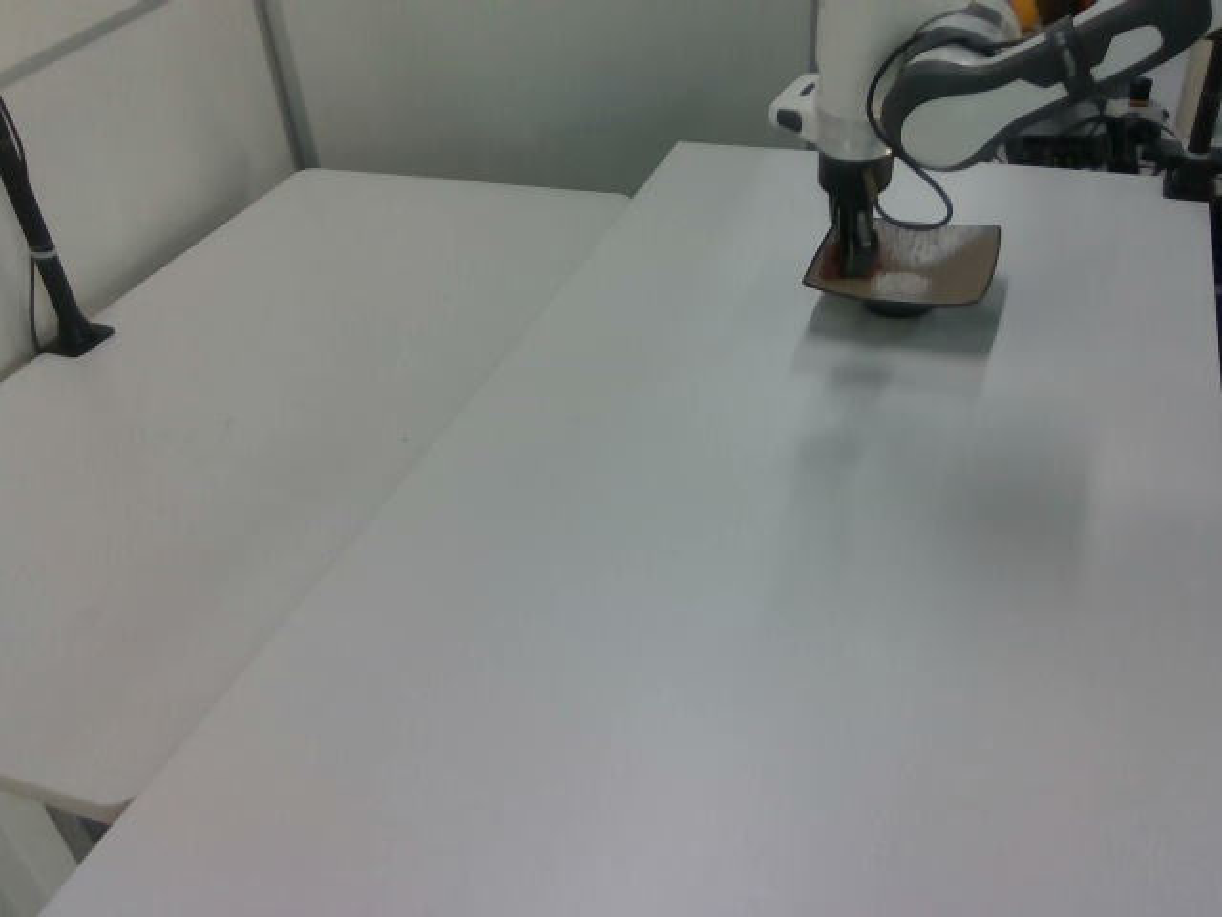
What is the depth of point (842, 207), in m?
1.208
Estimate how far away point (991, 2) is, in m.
1.021
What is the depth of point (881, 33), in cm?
102.0
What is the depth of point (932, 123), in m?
0.969
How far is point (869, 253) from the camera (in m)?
1.207
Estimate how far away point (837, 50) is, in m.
1.045
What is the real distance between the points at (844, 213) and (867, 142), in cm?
10.9
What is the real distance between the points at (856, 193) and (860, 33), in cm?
18.4
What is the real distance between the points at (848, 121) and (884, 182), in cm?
9.9
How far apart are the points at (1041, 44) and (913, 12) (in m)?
0.136
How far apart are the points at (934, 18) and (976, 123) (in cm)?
12.3
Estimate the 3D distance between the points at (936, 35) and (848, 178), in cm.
18.1
